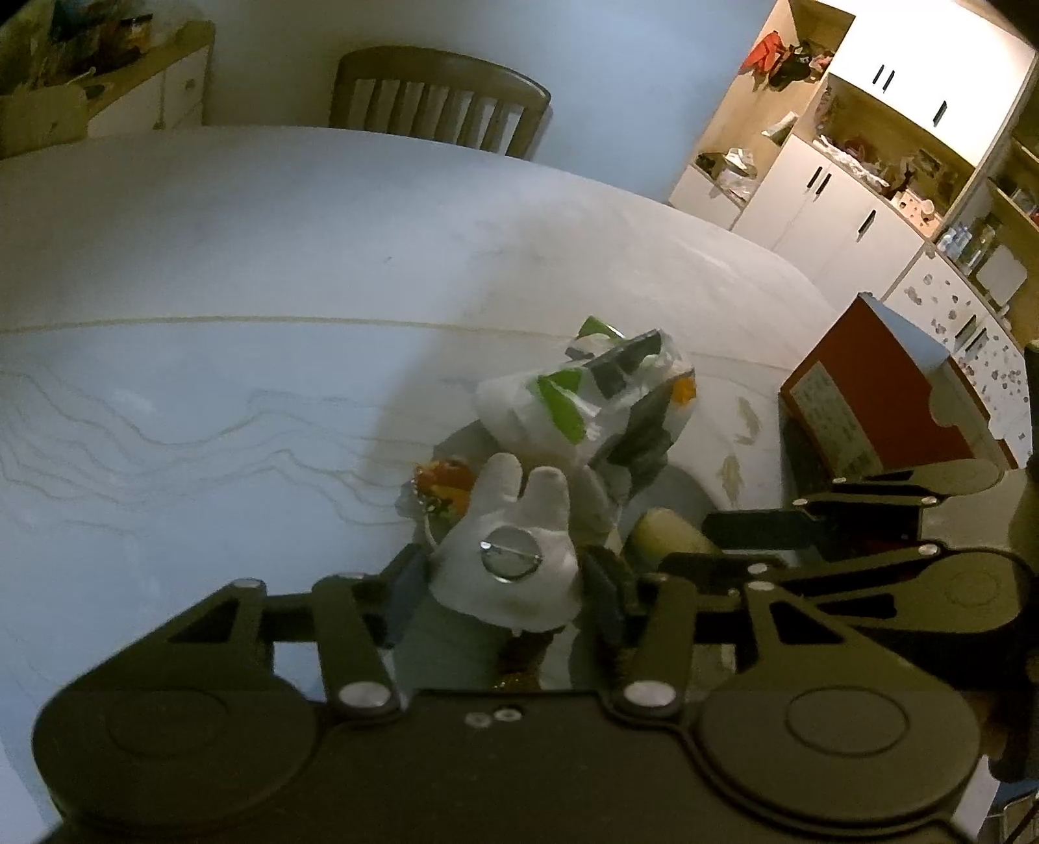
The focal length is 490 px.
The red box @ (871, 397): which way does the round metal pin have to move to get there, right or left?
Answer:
Right
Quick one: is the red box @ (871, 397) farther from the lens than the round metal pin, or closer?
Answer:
Farther
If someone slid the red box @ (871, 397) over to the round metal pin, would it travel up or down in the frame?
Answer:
Down
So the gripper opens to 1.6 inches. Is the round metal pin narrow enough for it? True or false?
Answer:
True
